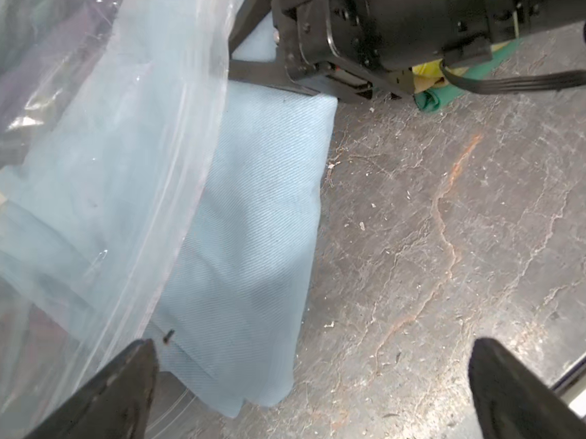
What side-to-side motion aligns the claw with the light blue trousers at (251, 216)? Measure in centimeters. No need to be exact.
I'd say 3 cm to the left.
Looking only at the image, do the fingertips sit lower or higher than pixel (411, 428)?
In the image, the fingertips appear higher than pixel (411, 428).
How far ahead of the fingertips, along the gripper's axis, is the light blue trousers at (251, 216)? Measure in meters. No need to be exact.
Estimated 0.09 m.
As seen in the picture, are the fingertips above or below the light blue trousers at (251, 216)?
In the picture, the fingertips are below the light blue trousers at (251, 216).
